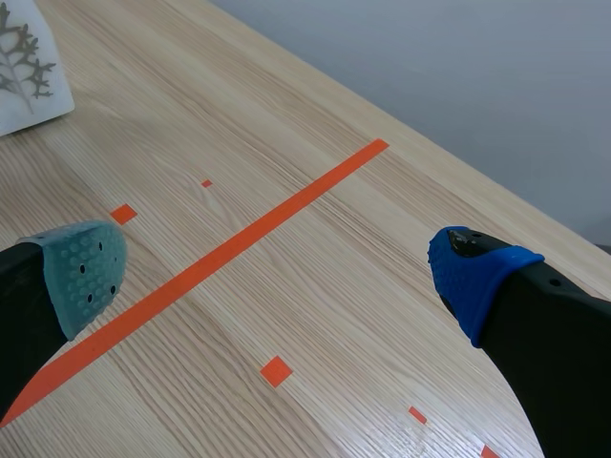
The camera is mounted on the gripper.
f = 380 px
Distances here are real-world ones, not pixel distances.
The direct distance between the point at (484, 397) and the point at (232, 100) works out to 18 in.
The point at (320, 125) sits 20 in from the camera.
Of the pair the point at (232, 100) and the point at (441, 78), the one farther out is the point at (441, 78).
The camera is separated from the point at (71, 285) by 3 in.
